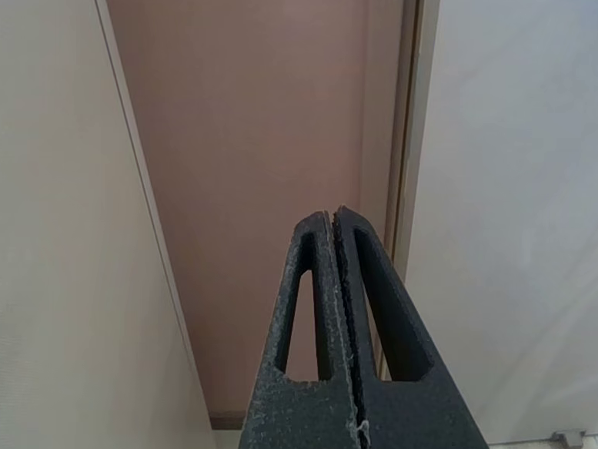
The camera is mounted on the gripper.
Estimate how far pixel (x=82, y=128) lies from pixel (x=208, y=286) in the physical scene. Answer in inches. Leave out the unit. 15
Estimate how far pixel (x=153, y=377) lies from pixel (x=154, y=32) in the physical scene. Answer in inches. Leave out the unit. 14
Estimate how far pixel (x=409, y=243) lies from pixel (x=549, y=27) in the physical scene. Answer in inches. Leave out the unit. 10
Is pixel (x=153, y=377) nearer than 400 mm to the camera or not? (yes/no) No
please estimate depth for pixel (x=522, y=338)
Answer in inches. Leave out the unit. 27
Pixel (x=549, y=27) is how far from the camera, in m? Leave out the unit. 0.46
